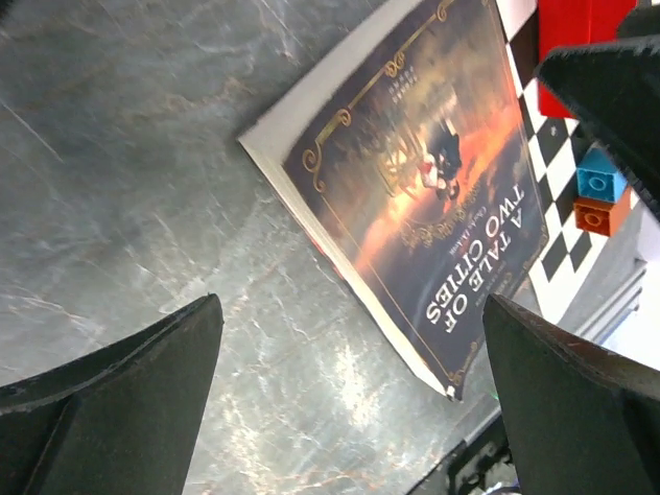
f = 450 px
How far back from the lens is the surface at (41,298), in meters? 0.157 meters
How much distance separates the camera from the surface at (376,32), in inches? 7.3 inches
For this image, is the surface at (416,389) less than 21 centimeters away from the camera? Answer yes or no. no
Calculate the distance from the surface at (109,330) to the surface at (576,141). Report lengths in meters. 0.352 meters
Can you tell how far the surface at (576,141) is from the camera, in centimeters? 35.0 centimeters
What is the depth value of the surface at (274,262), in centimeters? 21.0 centimeters
